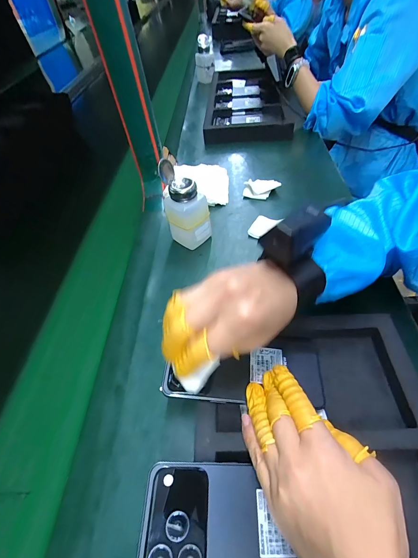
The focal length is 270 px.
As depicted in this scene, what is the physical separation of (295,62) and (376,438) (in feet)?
2.571

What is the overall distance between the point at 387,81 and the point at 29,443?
2.766 feet

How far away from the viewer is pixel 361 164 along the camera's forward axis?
0.748 metres

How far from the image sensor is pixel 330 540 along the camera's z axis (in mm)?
159

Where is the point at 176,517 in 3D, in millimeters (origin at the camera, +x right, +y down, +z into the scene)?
(-24, 176, 197)

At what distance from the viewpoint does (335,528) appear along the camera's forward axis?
160mm

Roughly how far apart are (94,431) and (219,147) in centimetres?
63.0

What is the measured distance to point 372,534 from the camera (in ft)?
0.509

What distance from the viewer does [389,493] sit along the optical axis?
0.554ft

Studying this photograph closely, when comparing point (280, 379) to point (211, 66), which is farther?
point (211, 66)

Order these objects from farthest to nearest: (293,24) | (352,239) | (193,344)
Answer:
(293,24)
(352,239)
(193,344)

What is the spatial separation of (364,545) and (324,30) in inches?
42.79

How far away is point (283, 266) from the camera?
23.4cm

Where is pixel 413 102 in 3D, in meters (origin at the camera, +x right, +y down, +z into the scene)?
(0.489, -0.420, 0.642)

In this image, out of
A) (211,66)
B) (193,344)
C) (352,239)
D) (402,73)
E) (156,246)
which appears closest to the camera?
(193,344)

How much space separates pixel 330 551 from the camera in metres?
0.158

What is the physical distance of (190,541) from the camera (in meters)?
0.189

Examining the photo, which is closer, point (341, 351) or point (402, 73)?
point (341, 351)

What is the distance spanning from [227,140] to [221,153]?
0.044 meters

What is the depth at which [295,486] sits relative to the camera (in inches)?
7.01

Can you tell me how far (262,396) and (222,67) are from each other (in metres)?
1.330

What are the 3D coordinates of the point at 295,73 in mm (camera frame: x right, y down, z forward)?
(213, -501, 676)
